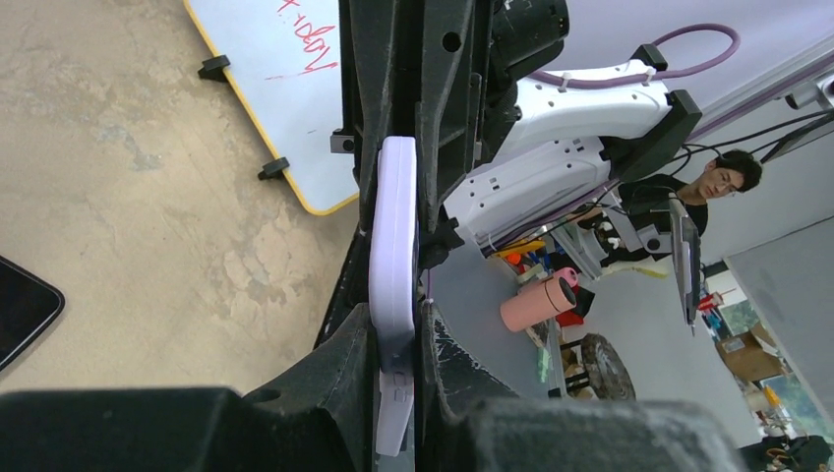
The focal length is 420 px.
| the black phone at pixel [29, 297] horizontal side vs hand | Left. |
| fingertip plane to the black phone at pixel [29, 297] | 8.5 centimetres. |
